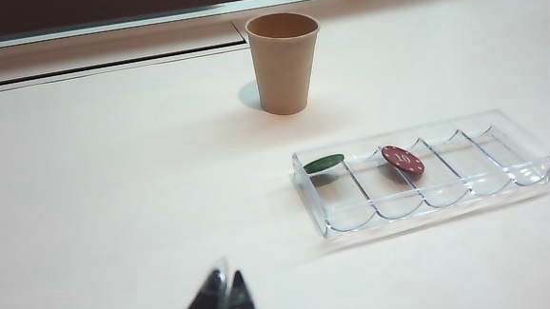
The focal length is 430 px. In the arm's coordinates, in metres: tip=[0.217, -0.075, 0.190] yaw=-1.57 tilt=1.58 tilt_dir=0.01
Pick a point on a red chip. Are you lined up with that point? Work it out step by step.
Red chip: at (402, 160)
Where the gripper would land if it went straight down: below the picture
Gap right in the picture ≈ 0.109 m
Gap up in the picture ≈ 0.245 m
Picture right, in the arm's axes = (cos(yaw), sin(yaw)) = (cos(-1.57), sin(-1.57)) = (0.001, -1.000)
Picture up, in the arm's axes = (-sin(yaw), cos(yaw)) = (1.000, 0.001)
Move = gap right × picture right + gap up × picture up = 0.109 × (0.001, -1.000) + 0.245 × (1.000, 0.001) = (0.245, -0.109) m
New position = tip + move = (0.217, -0.075) + (0.245, -0.109) = (0.462, -0.184) m
Distance to move = √(0.245² + (-0.109)²) = 0.268 m
Lined up (within 0.02 m)? 0.268 ≥ 0.02, so no
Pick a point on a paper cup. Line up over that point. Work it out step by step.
Paper cup: at (283, 63)
Where the gripper would land if it went straight down: below the picture
Gap right in the picture ≈ 0.013 m
Gap up in the picture ≈ 0.324 m
Picture right, in the arm's axes = (cos(yaw), sin(yaw)) = (cos(-1.57), sin(-1.57)) = (0.001, -1.000)
Picture up, in the arm's axes = (-sin(yaw), cos(yaw)) = (1.000, 0.001)
Move = gap right × picture right + gap up × picture up = 0.013 × (0.001, -1.000) + 0.324 × (1.000, 0.001) = (0.324, -0.013) m
New position = tip + move = (0.217, -0.075) + (0.324, -0.013) = (0.541, -0.088) m
Distance to move = √(0.324² + (-0.013)²) = 0.324 m
Lined up to begin with (within 0.02 m)? 0.324 ≥ 0.02, so no
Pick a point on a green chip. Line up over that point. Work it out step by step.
Green chip: at (324, 164)
Where the gripper would land if it went straight down: below the picture
Gap right in the picture ≈ 0.041 m
Gap up in the picture ≈ 0.230 m
Picture right, in the arm's axes = (cos(yaw), sin(yaw)) = (cos(-1.57), sin(-1.57)) = (0.001, -1.000)
Picture up, in the arm's axes = (-sin(yaw), cos(yaw)) = (1.000, 0.001)
Move = gap right × picture right + gap up × picture up = 0.041 × (0.001, -1.000) + 0.230 × (1.000, 0.001) = (0.230, -0.041) m
New position = tip + move = (0.217, -0.075) + (0.230, -0.041) = (0.447, -0.116) m
Distance to move = √(0.230² + (-0.041)²) = 0.234 m
Lined up to begin with (within 0.02 m)? 0.234 ≥ 0.02, so no
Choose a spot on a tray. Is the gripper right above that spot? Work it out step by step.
Tray: at (516, 162)
Where the gripper would land if it went straight down: below the picture
Gap right in the picture ≈ 0.208 m
Gap up in the picture ≈ 0.251 m
Picture right, in the arm's axes = (cos(yaw), sin(yaw)) = (cos(-1.57), sin(-1.57)) = (0.001, -1.000)
Picture up, in the arm's axes = (-sin(yaw), cos(yaw)) = (1.000, 0.001)
Move = gap right × picture right + gap up × picture up = 0.208 × (0.001, -1.000) + 0.251 × (1.000, 0.001) = (0.251, -0.208) m
New position = tip + move = (0.217, -0.075) + (0.251, -0.208) = (0.468, -0.283) m
Distance to move = √(0.251² + (-0.208)²) = 0.326 m
Lined up (within 0.02 m)? 0.326 ≥ 0.02, so no
